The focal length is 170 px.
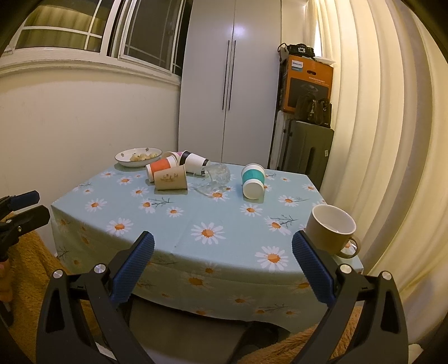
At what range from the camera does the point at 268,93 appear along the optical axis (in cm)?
152.3

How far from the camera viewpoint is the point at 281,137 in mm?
1457

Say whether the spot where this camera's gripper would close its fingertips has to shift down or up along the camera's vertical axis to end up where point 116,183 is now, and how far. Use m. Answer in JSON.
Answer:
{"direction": "up", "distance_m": 0.046}

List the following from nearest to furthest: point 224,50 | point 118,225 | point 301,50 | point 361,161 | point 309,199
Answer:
point 118,225 → point 309,199 → point 361,161 → point 301,50 → point 224,50

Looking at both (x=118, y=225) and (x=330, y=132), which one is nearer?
(x=118, y=225)

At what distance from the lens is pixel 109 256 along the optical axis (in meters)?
0.315

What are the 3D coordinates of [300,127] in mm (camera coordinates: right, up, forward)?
(597, 439, 1150)

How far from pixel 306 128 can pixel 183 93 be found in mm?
1313

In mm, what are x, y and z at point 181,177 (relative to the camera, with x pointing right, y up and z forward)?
(-109, 23, 449)

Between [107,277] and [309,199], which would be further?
[309,199]

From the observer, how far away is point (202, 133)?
1.812 metres

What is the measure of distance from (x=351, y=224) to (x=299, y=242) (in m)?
0.261

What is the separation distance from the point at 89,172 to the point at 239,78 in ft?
5.134

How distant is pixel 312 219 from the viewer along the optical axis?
28.0 cm

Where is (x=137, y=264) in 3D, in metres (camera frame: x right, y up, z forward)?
(-0.049, -0.046, 0.084)

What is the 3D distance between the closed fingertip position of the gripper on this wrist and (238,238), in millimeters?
207

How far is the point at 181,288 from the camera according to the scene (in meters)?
0.310

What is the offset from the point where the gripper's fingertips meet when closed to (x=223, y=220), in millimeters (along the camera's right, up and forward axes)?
(1, -39, 244)

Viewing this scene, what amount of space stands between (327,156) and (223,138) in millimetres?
1069

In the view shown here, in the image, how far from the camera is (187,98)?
1665mm

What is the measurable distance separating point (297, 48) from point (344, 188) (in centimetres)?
124.9

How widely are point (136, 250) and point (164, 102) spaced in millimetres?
1663

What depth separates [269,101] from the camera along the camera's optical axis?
61.34 inches

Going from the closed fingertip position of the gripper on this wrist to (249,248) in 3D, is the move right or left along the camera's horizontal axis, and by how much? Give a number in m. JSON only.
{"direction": "right", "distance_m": 0.049}

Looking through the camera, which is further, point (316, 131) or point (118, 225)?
point (316, 131)

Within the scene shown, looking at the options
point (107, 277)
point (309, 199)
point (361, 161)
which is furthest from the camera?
point (361, 161)

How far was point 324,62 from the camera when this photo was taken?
1022mm
